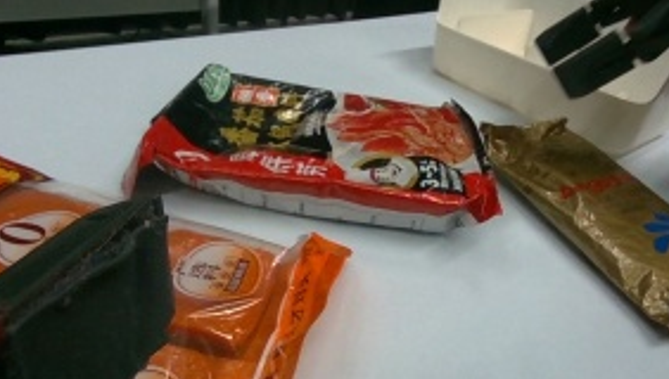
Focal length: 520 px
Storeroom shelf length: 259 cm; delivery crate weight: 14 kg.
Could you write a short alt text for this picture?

Several colorful food packages lie on a white table with dark gripper parts in view.

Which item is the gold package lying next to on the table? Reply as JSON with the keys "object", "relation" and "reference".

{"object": "gold package", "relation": "next to", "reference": "red and black package"}

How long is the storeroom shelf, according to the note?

259 cm

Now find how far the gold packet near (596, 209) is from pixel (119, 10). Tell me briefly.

Approximately 1.763 m.

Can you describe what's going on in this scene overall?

A white tabletop holds a few packaged goods, including a red and black package in the middle, an orange one in the lower left and a gold one on the right. A cream-colored open container sits at the upper right, and dark gripper-like parts reach in at the lower left and upper right.

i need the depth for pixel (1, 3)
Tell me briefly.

Depth: 1.525 m.

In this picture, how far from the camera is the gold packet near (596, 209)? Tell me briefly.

0.298 m from the camera.

